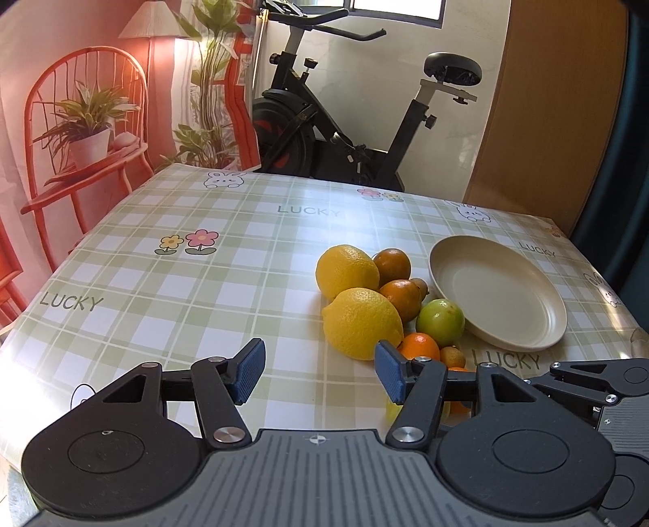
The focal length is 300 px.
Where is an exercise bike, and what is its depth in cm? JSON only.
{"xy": [287, 112], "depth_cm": 110.8}
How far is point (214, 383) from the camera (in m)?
0.084
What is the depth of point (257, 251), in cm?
34.5
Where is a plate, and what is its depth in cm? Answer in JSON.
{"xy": [512, 306], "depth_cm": 30.8}
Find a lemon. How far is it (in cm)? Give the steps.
Pixel: (361, 317)
Edges: (327, 341), (393, 306)
Apparent span = sqrt((393 - 327)^2 + (341 - 306)^2) = 75 px
True span: about 5.7 cm
Depth = focal length * true span / apparent span = 300 * 5.7 / 75 = 22.8 cm
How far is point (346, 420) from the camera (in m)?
0.201
